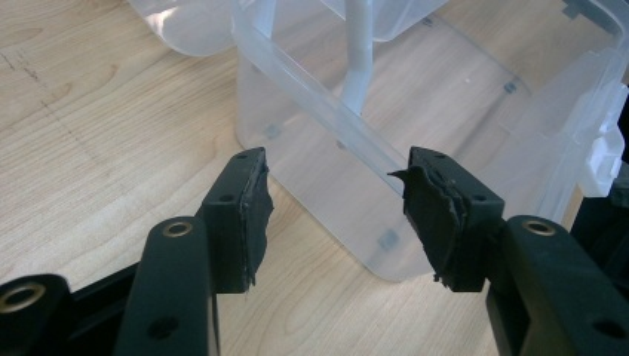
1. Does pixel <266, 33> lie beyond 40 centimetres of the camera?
no
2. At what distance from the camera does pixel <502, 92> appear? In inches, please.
13.7 inches
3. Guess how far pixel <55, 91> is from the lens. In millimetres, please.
220 millimetres
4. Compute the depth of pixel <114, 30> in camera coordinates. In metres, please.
0.256 metres
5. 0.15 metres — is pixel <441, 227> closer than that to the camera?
yes
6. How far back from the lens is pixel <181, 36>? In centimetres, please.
26.8 centimetres
